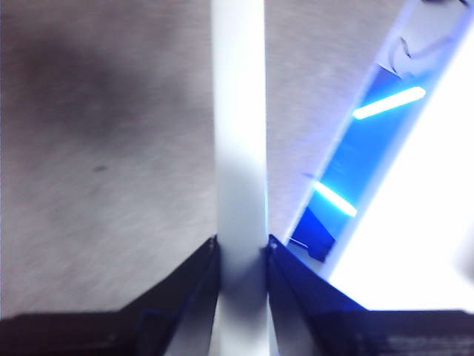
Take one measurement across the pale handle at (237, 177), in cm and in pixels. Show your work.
Physical size ~ 1.7 cm
Edge pixels: (216, 178), (266, 177)
Size in the image = sqrt((266 - 216)**2 + (178 - 177)**2) = 50 px
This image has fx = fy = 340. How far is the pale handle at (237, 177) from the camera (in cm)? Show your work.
Distance from the camera = focal length * physical size / size in the image = 340 * 1.7 / 50 = 11.6 cm
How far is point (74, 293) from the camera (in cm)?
26.2
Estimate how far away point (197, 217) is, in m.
0.262
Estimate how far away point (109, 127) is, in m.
0.248
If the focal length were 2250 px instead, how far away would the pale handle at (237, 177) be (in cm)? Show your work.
Distance from the camera = focal length * physical size / size in the image = 2250 * 1.7 / 50 = 76.5 cm
